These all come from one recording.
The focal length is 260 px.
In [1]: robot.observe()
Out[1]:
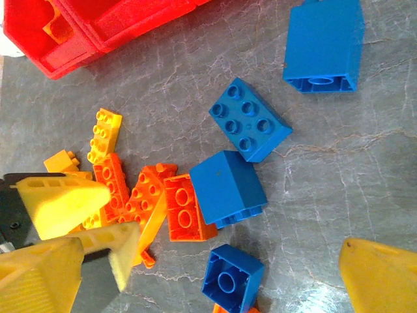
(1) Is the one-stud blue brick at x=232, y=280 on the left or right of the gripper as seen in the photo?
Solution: In this image, the one-stud blue brick at x=232, y=280 sits on the gripper's right.
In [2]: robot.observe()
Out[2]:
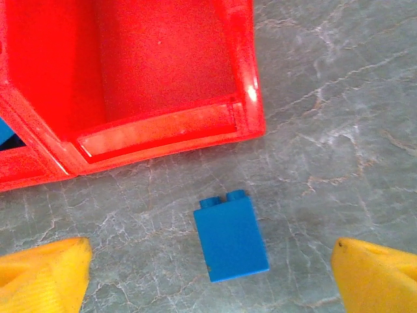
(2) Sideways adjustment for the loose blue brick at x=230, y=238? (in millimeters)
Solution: The off-center distance of the loose blue brick at x=230, y=238 from the gripper centerline is 10 millimetres to the right.
